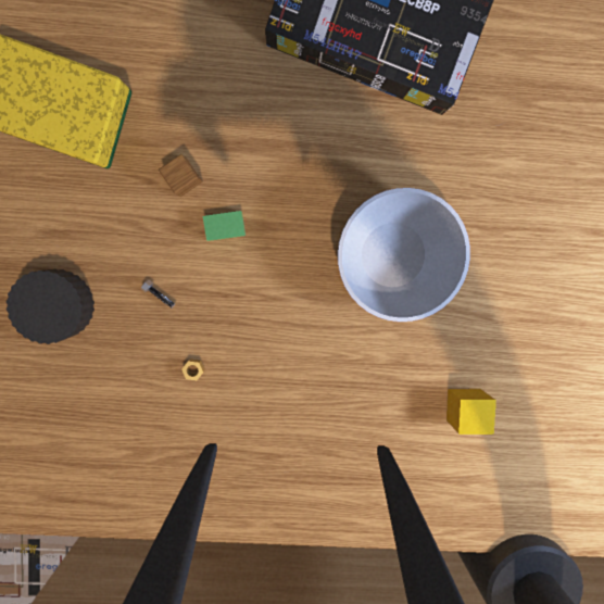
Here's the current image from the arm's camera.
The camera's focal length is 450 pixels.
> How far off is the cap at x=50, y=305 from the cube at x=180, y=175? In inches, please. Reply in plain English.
The cap at x=50, y=305 lies at a distance from the cube at x=180, y=175 of about 5.8 inches.
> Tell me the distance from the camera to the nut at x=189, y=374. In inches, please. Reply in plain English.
The range from the camera to the nut at x=189, y=374 is 15.2 inches.
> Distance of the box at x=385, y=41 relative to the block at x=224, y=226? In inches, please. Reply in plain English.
Straight-line distance, the block at x=224, y=226 to the box at x=385, y=41: 7.4 inches.
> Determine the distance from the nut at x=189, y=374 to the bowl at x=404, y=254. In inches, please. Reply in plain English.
The distance separating the nut at x=189, y=374 and the bowl at x=404, y=254 is roughly 8.4 inches.
